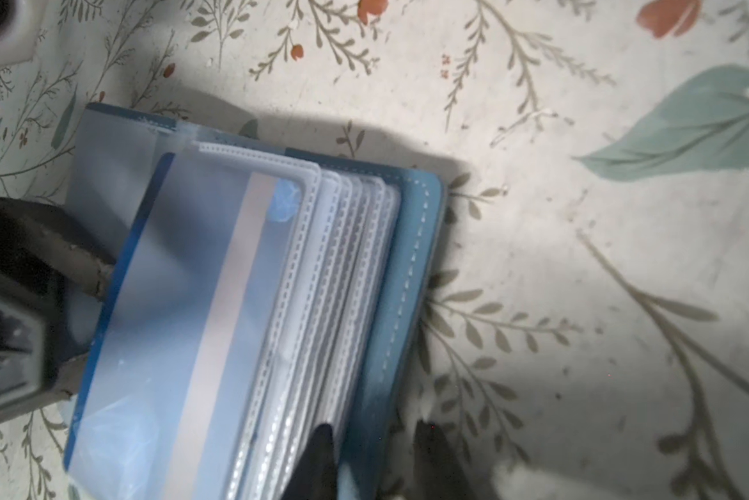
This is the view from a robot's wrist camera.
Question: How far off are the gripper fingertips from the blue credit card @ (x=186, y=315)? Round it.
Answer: About 5 centimetres

